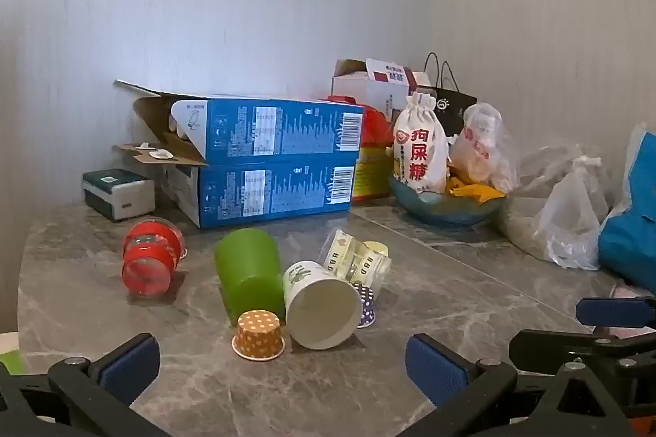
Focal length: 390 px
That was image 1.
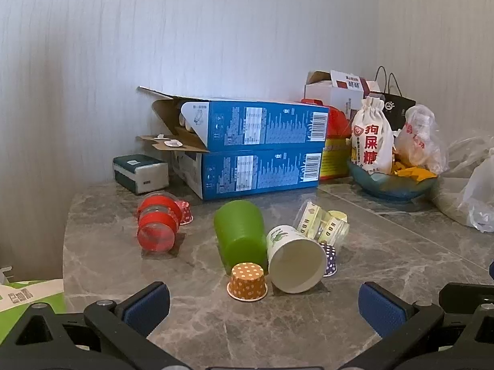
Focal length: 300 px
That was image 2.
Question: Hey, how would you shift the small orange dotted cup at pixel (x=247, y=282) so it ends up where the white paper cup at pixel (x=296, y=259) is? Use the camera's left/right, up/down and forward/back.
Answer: right 2.2 in / up 1.0 in / forward 0.4 in

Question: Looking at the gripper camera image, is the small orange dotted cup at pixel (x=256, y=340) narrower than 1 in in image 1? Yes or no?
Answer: no

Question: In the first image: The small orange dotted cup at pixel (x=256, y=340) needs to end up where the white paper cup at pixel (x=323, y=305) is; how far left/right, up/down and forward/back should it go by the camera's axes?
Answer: right 2.3 in / up 1.2 in / forward 0.4 in

